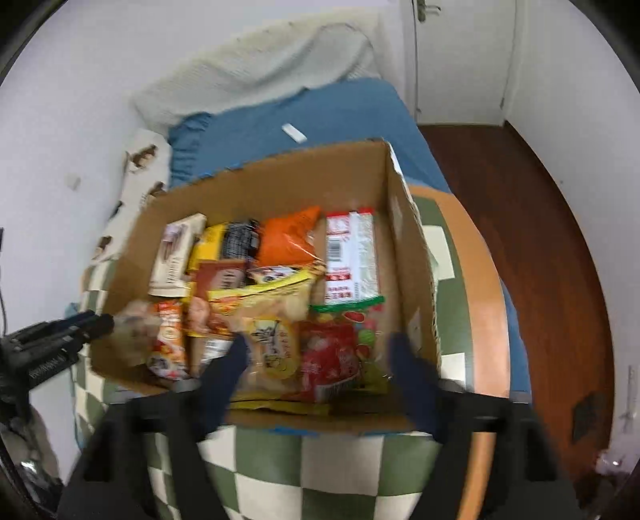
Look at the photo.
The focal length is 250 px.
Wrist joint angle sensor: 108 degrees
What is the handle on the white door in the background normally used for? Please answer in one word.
Opening
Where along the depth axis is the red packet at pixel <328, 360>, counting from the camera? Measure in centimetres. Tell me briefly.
The red packet at pixel <328, 360> lies at roughly 17.6 centimetres from the camera.
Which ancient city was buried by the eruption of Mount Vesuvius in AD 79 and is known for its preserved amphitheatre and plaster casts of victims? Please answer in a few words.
The Roman city of Pompeii
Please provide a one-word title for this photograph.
Snacks
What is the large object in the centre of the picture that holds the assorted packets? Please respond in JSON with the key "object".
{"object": "cardboard box"}
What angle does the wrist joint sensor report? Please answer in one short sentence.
The wrist joint sensor reports an angle of 108 degrees.
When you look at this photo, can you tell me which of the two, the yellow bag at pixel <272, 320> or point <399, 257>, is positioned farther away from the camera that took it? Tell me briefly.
For the yellow bag at pixel <272, 320> versus point <399, 257>, the deeper object is point <399, 257>.
